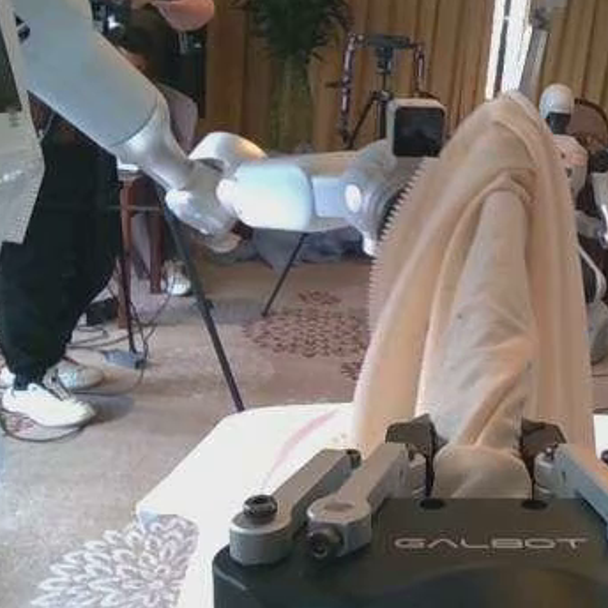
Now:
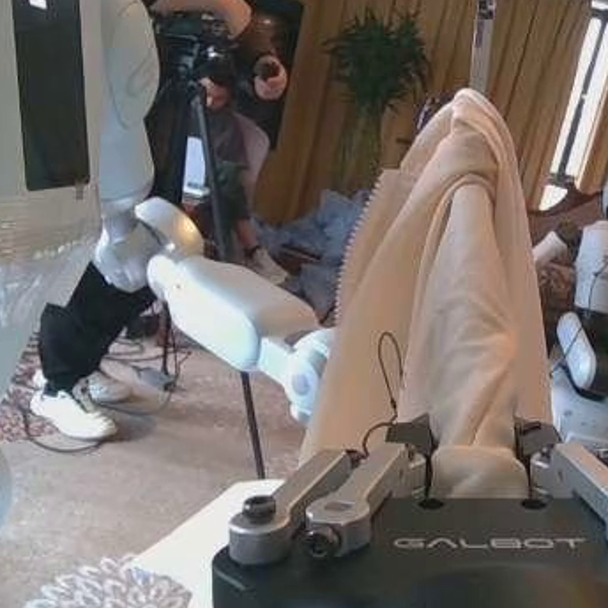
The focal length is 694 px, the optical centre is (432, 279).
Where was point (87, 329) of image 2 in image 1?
[45, 317]
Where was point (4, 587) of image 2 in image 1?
[14, 573]
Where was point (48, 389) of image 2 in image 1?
[17, 385]
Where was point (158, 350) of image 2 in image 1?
[122, 332]
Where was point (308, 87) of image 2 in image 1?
[227, 48]
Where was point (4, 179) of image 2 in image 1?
out of view
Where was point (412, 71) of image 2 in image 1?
[331, 15]
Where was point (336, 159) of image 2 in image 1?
[269, 118]
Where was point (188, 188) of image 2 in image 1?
[122, 164]
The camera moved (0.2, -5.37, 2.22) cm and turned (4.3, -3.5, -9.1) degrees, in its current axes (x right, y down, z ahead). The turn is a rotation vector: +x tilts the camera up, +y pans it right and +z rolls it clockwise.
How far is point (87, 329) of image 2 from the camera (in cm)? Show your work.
Same point in image 1: (45, 317)
Lens distortion: small
Corrected for the turn = (45, 317) rotated by (-4.3, 3.5, 9.1) degrees = (92, 310)
Shift in y = 310 - 329 = -19 px
Pixels from centre = 310 - 279 = 31 px
Depth = (focal length × move down - pixels from centre × move ahead) / shift = (694 × (-5.37) - 31 × 2.22) / (-19) = (-3726.78 - 68.82) / (-19) = -3795.6 / (-19) = 199.8 cm
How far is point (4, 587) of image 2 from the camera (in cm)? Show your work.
Same point in image 1: (14, 573)
Lens distortion: too large to triangulate
Depth ≈ 137.7 cm
